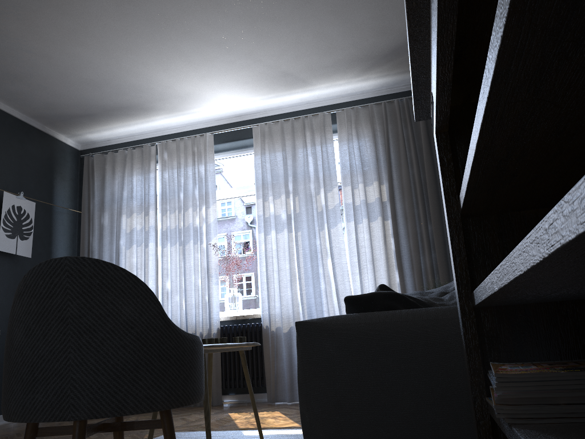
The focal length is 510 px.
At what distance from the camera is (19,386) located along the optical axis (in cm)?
147

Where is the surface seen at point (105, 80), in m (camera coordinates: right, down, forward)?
(-1.73, -1.35, 4.67)

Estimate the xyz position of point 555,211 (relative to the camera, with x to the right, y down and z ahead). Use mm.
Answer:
(207, -13, 398)

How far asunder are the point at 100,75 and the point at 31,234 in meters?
1.73

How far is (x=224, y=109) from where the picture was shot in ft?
17.7

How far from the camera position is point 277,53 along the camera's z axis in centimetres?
442

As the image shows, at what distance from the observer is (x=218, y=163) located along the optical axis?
19.0 feet

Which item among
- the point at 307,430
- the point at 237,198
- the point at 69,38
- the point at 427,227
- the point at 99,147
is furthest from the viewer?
the point at 99,147

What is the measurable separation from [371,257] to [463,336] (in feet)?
11.5

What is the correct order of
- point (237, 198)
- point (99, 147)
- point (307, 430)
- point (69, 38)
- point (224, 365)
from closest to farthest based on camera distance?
point (307, 430), point (69, 38), point (224, 365), point (237, 198), point (99, 147)

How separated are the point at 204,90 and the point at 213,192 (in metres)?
1.04

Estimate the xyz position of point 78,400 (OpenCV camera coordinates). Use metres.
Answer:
(-0.60, 0.48, 1.42)

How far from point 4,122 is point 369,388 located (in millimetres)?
4945

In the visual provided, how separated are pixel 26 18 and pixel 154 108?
1.64 metres

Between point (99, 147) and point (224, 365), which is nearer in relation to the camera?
point (224, 365)

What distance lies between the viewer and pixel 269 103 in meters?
5.32

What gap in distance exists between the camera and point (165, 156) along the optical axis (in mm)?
5520

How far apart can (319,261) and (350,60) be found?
1.88 metres

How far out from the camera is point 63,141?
5.78 m

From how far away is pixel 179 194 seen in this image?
5.34 m

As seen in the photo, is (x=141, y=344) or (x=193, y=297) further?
(x=193, y=297)

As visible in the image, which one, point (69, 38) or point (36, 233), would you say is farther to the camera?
point (36, 233)

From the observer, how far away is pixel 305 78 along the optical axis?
4.88m
